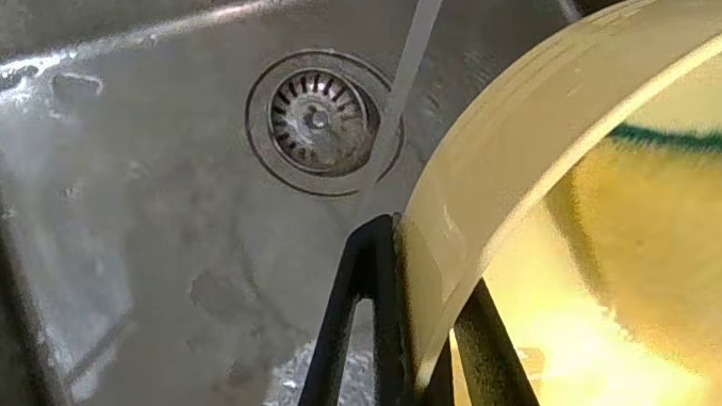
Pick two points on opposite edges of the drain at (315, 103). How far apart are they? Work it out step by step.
Physical size ≈ 11.4 cm
Opposite edges: (301, 53), (341, 195)
Apparent size = √((341 - 301)² + (195 - 53)²) = 148 px
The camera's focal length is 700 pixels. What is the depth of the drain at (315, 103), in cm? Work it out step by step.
Depth = focal length · physical size / apparent size = 700 · 11.4 / 148 = 53.9 cm
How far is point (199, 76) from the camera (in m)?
0.499
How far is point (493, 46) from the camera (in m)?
0.562
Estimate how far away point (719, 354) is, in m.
0.155
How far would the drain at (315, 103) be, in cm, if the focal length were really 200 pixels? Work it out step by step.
Depth = focal length · physical size / apparent size = 200 · 11.4 / 148 = 15.4 cm
